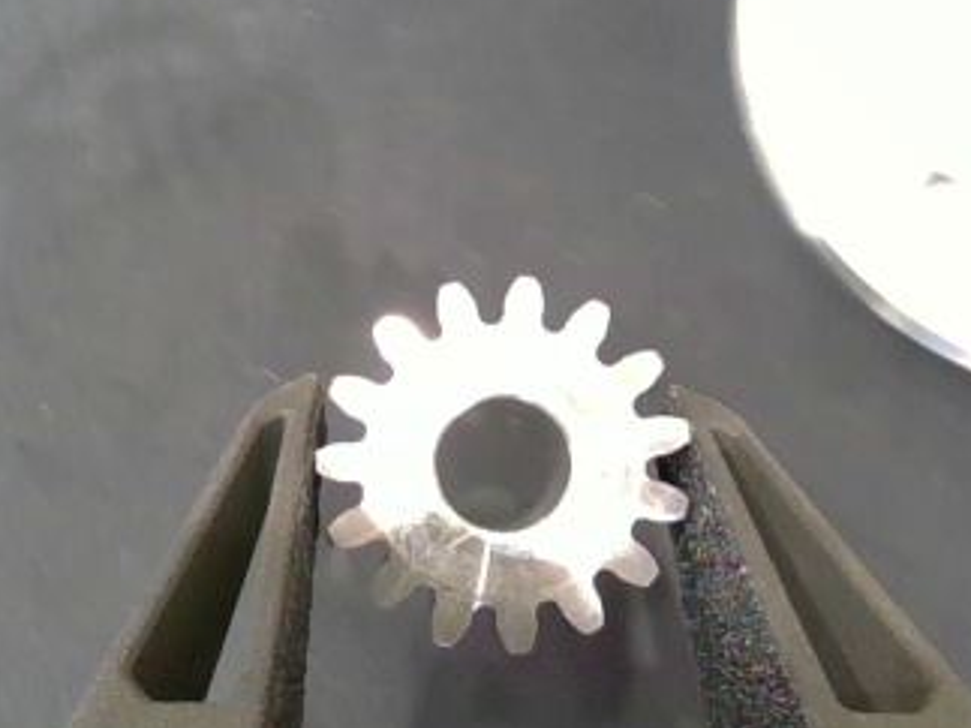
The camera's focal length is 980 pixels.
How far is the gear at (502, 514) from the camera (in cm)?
10.6
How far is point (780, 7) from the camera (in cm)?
18.2
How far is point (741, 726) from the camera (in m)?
0.092
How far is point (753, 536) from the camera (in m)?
0.094
